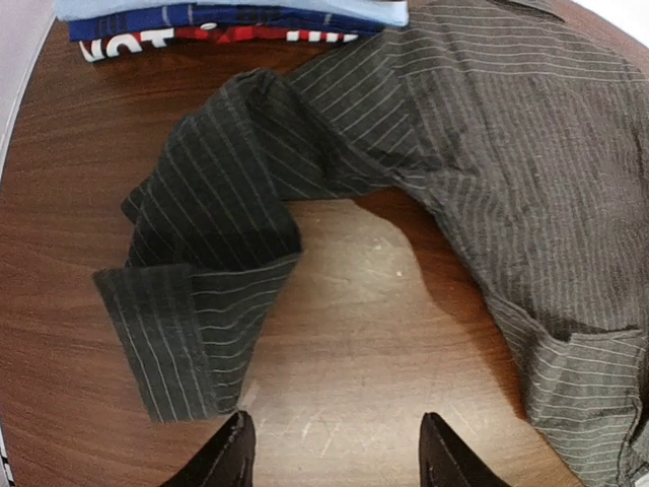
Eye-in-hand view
**Question:** The spot at pixel (531,67) closer than the spot at pixel (193,97)? Reply YES or NO.
**Answer:** NO

**Question:** Tell me the distance from the viewpoint to the spot at pixel (248,407).
**Answer:** approximately 226 millimeters

**Question:** Find the depth of the spot at pixel (379,456).
**Answer:** approximately 235 millimeters

**Question:** What is the distance between the camera and the spot at pixel (312,401)?
**Answer:** approximately 233 millimeters

**Question:** What's the distance from my viewpoint to the spot at pixel (522,397)?
**Answer:** approximately 250 millimeters

**Question:** Give me the direct distance from the spot at pixel (312,401) to the spot at pixel (522,397).
**Answer:** approximately 183 millimeters

